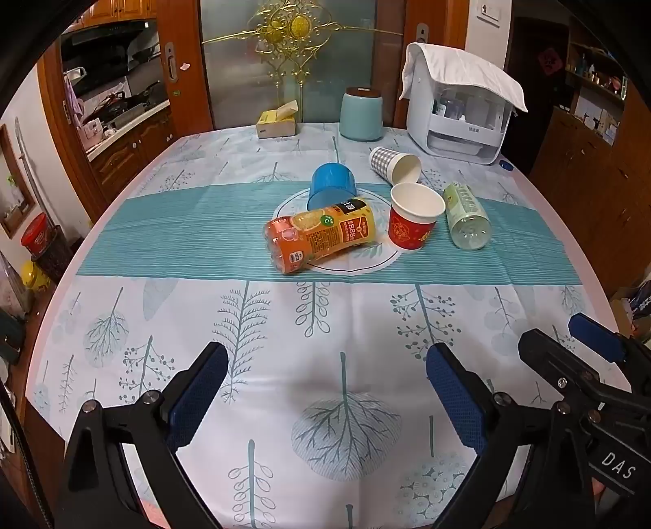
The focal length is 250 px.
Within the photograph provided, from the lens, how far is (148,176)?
0.48 metres

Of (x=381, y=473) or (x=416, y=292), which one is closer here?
(x=381, y=473)

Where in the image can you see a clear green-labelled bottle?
(466, 215)

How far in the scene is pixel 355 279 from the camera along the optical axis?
294 millimetres

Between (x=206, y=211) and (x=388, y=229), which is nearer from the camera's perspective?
(x=388, y=229)

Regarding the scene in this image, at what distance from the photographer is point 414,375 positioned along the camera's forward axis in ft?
0.73

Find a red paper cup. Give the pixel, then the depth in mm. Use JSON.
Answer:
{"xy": [414, 216], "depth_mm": 263}

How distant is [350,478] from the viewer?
162 millimetres

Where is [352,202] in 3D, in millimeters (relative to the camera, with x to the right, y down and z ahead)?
(33, -87, 289)

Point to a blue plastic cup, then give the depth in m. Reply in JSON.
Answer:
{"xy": [332, 185], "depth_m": 0.311}

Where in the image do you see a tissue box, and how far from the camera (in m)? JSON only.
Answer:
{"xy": [276, 121], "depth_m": 0.537}

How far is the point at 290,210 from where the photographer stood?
0.37 meters

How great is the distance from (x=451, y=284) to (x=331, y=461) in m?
0.25

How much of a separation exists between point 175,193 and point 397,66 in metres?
0.71

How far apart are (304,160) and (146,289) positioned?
15.15 inches

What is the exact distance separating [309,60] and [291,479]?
2.867ft

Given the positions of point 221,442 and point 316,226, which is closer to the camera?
point 221,442

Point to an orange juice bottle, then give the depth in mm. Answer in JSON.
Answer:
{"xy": [321, 236], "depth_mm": 268}

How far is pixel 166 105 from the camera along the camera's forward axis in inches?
49.35

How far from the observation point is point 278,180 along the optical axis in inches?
16.91

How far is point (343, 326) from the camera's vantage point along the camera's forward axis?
0.840ft

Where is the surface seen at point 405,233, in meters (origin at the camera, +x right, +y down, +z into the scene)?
(0.100, -0.052, 0.293)

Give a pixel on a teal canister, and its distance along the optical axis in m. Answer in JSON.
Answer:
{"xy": [360, 114], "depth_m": 0.498}
